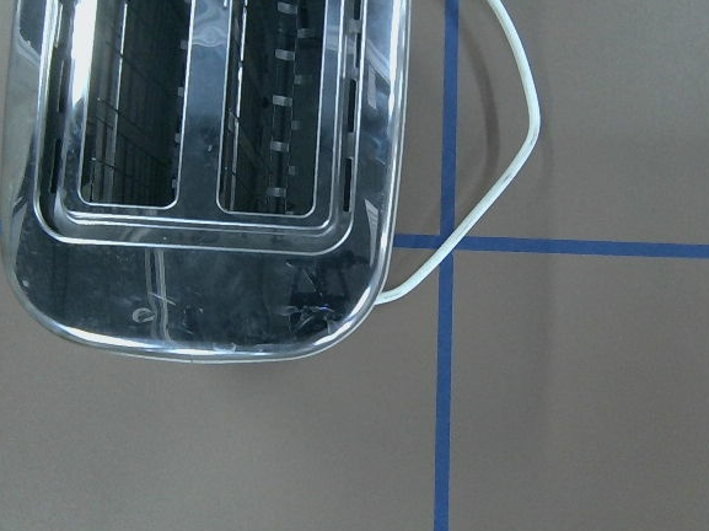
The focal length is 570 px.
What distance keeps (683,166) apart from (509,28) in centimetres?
16.1

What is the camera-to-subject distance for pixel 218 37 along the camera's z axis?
0.221 m

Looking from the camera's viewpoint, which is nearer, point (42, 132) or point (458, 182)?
point (42, 132)

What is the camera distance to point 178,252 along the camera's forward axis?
8.46 inches

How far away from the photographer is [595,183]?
15.97 inches

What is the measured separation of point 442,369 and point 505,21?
246mm

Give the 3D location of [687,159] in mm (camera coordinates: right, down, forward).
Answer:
(241, -77, 407)

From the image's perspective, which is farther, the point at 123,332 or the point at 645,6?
the point at 645,6

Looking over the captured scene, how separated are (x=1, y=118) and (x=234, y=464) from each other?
0.291 metres

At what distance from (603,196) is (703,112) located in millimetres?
97

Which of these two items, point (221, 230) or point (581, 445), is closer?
point (221, 230)

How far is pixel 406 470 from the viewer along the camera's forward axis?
39.5 centimetres

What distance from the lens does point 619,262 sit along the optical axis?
0.404 metres

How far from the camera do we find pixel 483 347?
1.311ft

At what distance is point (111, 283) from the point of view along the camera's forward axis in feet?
0.704

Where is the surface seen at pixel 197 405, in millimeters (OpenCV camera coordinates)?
(-108, 96, 395)

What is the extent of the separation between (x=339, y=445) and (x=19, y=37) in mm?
300

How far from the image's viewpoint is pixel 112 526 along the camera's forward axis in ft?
1.281

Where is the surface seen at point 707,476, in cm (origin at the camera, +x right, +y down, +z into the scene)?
(24.8, 14.8, 39.8)

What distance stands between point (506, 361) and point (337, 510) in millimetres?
155

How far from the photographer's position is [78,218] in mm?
216
